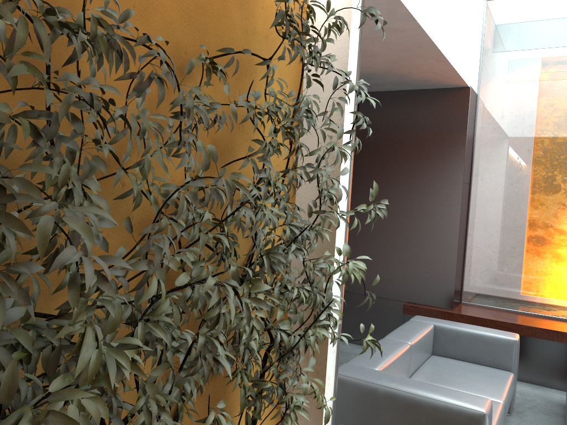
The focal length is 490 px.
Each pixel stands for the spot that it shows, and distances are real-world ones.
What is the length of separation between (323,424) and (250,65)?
5.99 ft

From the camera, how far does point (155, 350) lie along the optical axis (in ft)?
4.45

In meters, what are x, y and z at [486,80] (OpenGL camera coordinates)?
(2.31, 1.50, -5.57)

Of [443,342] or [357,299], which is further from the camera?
[357,299]

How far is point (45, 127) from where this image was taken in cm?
108

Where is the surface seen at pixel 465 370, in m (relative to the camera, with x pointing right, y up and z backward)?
(1.49, -1.29, -4.01)

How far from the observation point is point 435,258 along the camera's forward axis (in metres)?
5.38

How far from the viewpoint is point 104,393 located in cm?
128

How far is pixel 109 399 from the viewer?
131 centimetres

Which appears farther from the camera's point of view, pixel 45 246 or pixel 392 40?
pixel 392 40

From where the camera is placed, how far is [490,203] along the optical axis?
555 centimetres

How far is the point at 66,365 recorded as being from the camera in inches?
43.5

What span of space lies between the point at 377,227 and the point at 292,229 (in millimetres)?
3832

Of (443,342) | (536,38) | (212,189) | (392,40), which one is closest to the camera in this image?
(212,189)

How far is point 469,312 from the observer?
5.24 metres

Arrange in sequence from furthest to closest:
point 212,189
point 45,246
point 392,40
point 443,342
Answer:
point 443,342 → point 392,40 → point 212,189 → point 45,246

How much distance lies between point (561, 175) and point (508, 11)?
1.91 meters

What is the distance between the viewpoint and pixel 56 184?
1.17m

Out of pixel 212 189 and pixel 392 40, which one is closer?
pixel 212 189

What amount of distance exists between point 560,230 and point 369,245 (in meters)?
2.01

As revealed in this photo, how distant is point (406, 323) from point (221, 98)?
9.99 feet

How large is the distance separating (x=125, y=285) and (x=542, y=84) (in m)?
5.35

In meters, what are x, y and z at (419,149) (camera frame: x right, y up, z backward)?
(1.52, 0.71, -5.47)
